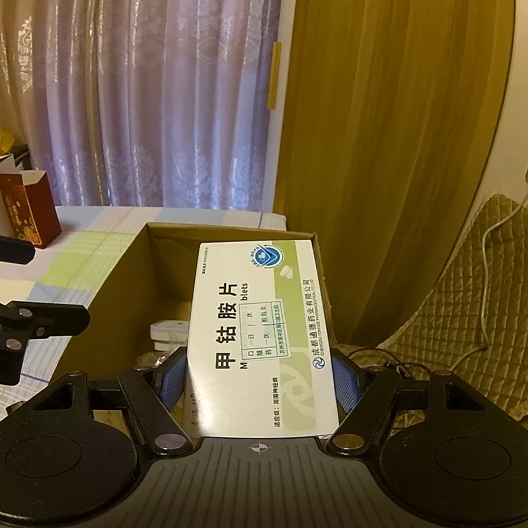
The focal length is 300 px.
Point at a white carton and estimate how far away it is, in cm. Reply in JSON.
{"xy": [260, 378], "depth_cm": 12.1}
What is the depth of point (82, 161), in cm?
130.0
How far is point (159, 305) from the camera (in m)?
0.413
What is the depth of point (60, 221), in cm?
58.1
